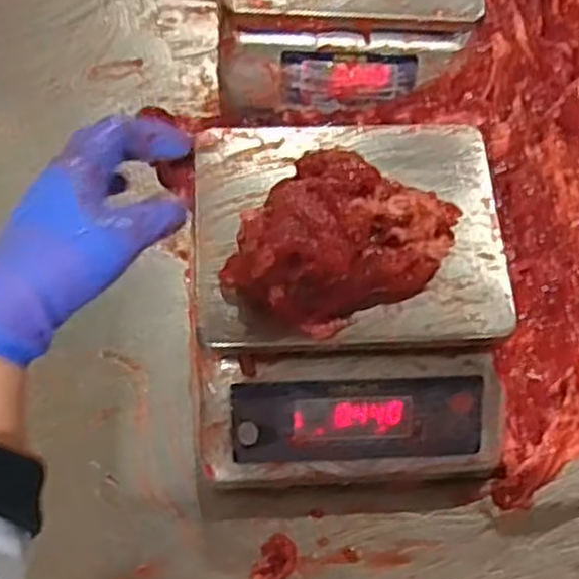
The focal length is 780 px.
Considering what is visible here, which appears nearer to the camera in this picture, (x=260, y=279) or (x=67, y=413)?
(x=260, y=279)

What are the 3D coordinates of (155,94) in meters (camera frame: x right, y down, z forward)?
(-0.129, -0.186, 0.788)

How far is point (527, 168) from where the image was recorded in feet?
2.229

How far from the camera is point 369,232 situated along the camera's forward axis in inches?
20.86

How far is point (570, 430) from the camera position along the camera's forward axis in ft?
1.977

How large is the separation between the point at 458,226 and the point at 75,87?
16.46 inches

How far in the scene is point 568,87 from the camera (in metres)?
0.703

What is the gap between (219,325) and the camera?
532mm

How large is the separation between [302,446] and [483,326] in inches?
6.09

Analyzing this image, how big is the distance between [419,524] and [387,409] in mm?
97

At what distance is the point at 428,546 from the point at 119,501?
234 mm

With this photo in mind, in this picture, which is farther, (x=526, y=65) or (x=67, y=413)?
(x=526, y=65)

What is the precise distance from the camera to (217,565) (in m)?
0.554

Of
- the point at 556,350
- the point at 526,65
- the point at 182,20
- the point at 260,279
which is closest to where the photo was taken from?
the point at 260,279

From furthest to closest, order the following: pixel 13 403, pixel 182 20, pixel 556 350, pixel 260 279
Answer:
pixel 182 20 > pixel 556 350 > pixel 260 279 > pixel 13 403

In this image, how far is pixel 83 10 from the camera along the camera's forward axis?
82.5 centimetres

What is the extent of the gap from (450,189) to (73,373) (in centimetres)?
32.7

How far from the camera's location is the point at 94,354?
2.094 feet

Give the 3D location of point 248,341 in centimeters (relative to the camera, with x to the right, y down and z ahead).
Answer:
(-2.8, 3.7, 53.2)

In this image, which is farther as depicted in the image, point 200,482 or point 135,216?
point 200,482

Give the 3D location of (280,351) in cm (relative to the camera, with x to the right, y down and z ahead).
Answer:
(-0.6, 4.4, 53.6)

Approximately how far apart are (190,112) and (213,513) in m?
0.401

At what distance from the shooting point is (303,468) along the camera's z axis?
0.558m
